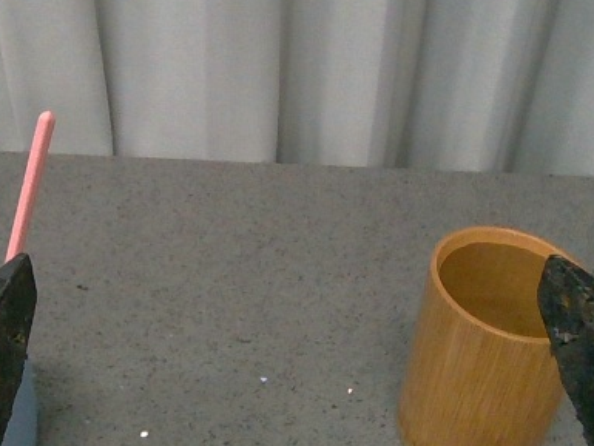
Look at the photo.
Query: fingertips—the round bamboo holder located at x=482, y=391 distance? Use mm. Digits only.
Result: 267
